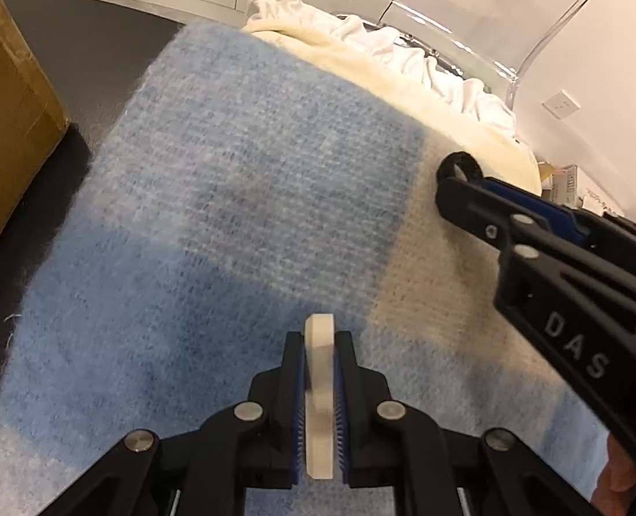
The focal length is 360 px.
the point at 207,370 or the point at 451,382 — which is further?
the point at 451,382

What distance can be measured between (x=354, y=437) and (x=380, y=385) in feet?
0.07

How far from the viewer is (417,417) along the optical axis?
7.4 cm

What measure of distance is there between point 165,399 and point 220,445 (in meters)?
0.08

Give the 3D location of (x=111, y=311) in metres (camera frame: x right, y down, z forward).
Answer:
(-0.088, 0.023, 0.133)

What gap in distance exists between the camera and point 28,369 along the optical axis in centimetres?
11.7

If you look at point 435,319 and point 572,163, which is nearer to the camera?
point 435,319

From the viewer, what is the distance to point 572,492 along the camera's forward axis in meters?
0.04

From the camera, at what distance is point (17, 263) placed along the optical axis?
0.12 metres

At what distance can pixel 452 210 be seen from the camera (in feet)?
0.51

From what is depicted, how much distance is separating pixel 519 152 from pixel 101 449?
0.68 meters

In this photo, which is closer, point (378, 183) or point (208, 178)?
point (208, 178)

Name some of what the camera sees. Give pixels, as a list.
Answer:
- black ring (459, 165)

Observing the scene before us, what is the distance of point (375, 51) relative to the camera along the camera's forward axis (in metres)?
0.53

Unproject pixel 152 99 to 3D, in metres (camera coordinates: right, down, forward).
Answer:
(-0.083, -0.079, 0.150)

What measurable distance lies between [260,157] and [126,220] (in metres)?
0.07

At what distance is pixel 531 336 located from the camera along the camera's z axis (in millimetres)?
88

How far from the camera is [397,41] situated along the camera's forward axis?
55.3 cm
